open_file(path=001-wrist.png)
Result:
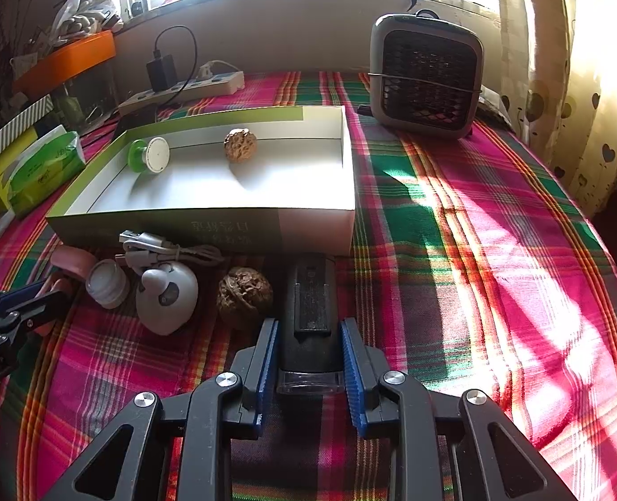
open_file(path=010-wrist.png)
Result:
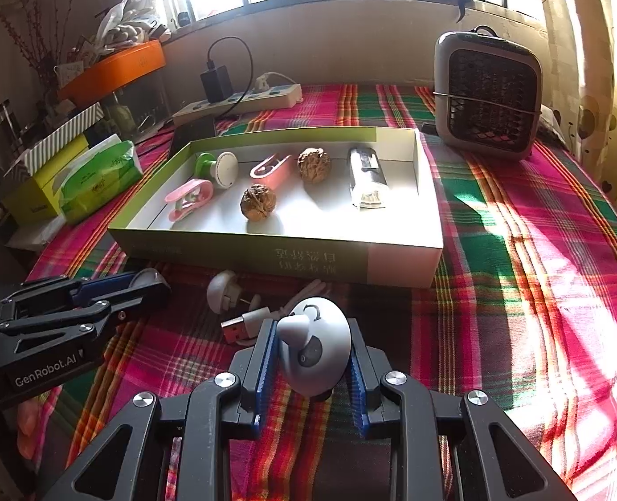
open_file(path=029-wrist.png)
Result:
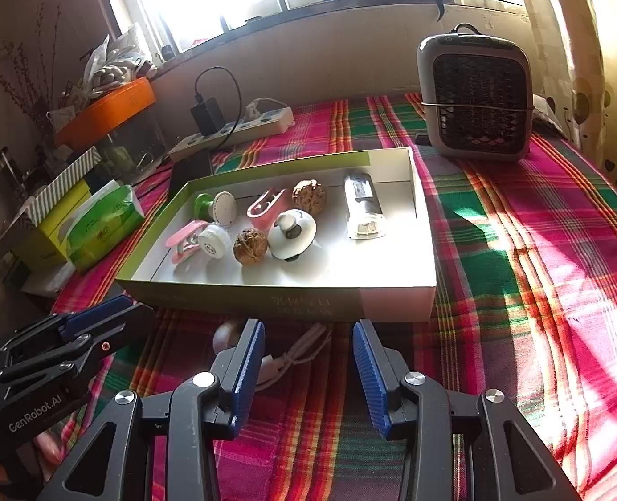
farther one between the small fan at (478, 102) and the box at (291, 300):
the small fan
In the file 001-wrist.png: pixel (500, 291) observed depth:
137 mm
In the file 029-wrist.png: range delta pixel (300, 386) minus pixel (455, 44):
-29 mm
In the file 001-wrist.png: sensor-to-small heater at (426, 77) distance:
213 mm
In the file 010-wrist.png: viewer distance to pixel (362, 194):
194 mm
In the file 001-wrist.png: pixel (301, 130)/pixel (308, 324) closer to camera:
pixel (308, 324)
